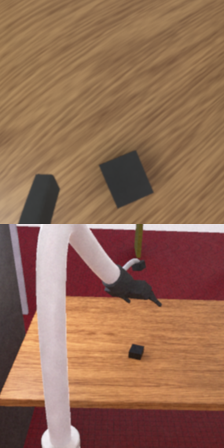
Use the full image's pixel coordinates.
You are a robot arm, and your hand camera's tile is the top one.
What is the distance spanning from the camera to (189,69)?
31.2 cm

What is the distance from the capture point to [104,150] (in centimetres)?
28.7

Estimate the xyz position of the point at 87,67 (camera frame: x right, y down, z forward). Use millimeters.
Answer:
(-30, -54, 304)

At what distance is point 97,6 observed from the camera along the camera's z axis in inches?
12.60

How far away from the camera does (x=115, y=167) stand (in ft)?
0.851

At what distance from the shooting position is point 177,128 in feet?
0.972

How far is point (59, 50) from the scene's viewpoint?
0.306m

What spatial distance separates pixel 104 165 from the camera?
259 millimetres

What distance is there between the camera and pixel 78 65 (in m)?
0.303

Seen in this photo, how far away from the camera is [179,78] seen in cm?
30.8
